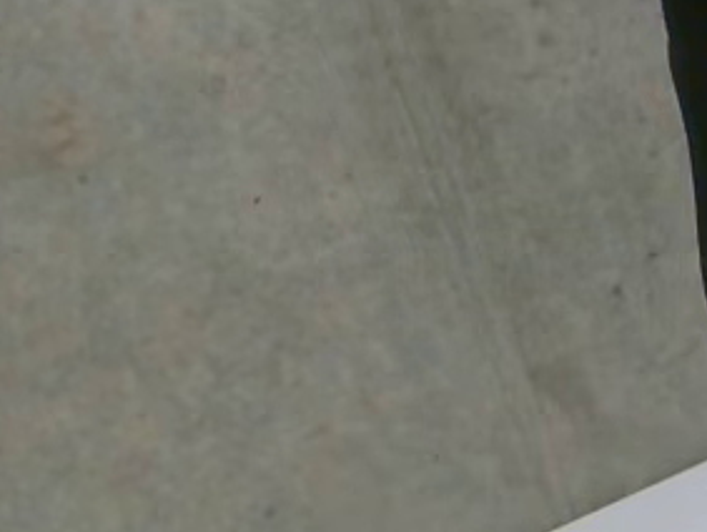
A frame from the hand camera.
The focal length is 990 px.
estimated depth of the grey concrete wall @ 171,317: 27.7 inches
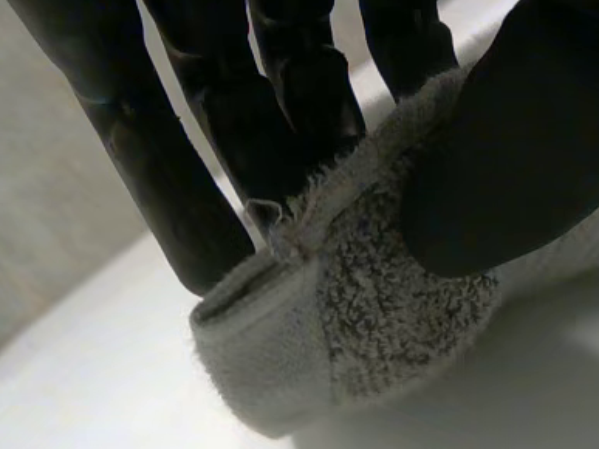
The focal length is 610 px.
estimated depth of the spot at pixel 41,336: 24.2 inches
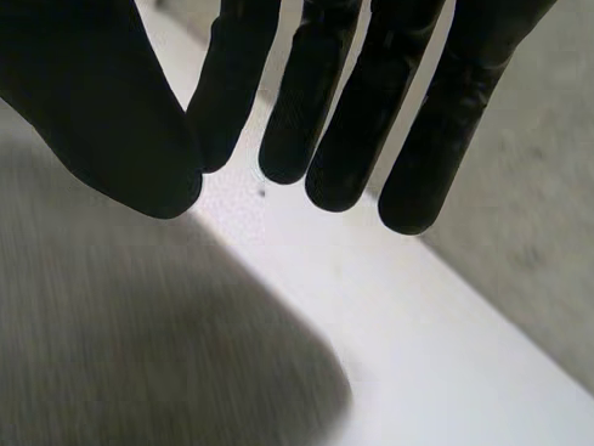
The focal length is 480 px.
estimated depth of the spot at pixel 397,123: 25.8 inches
